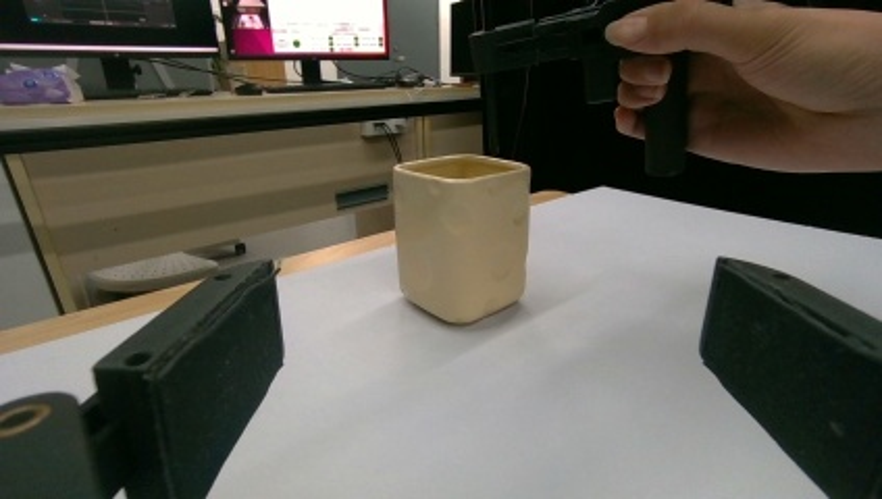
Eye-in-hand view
Operator: For this image, determine the depth of the cream square cup. [cm]
Robot: About 29.7 cm.
Operator: What would you say the width of the cream square cup is, in cm?
Robot: About 9.6 cm.
